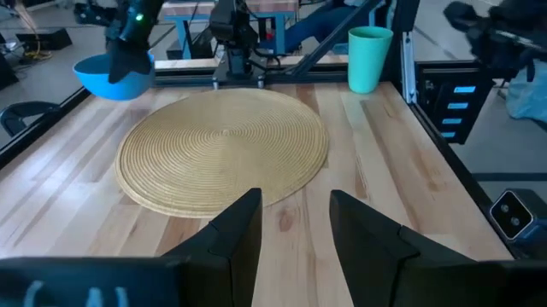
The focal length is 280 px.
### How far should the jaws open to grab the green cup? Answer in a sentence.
I'd estimate 2.8 inches.

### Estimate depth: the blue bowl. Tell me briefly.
Around 21.3 inches.

